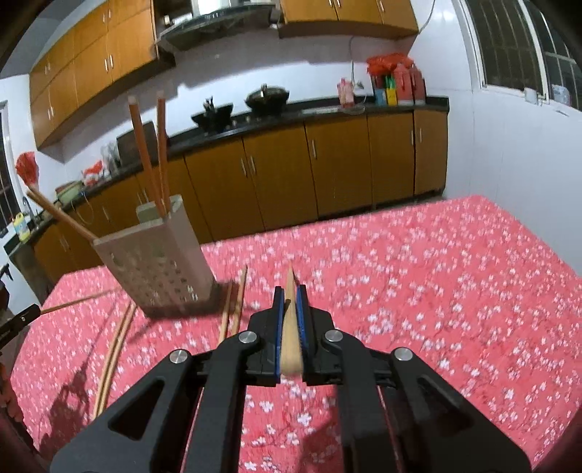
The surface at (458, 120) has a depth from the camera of 113 centimetres.
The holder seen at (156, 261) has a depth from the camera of 22 centimetres.
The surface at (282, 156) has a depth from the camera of 128 centimetres.
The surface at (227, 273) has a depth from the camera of 33 centimetres.
